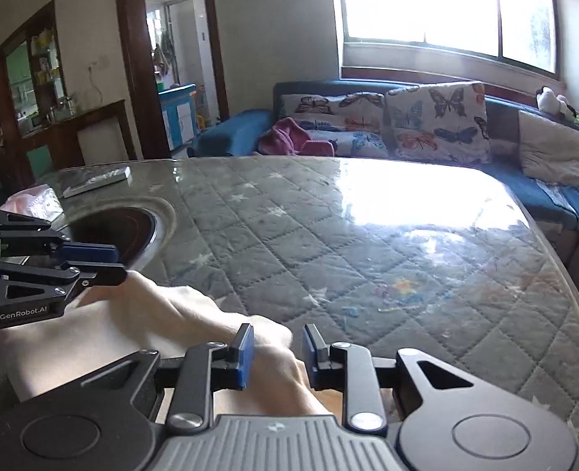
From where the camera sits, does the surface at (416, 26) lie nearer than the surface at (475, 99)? no
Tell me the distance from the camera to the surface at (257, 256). 1.0 feet
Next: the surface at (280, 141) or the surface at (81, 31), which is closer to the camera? the surface at (280, 141)
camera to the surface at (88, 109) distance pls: 7.4 feet
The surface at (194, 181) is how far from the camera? 1.7 feet
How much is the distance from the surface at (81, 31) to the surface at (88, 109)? 2.6 feet
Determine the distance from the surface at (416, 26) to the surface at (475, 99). 3.8 feet
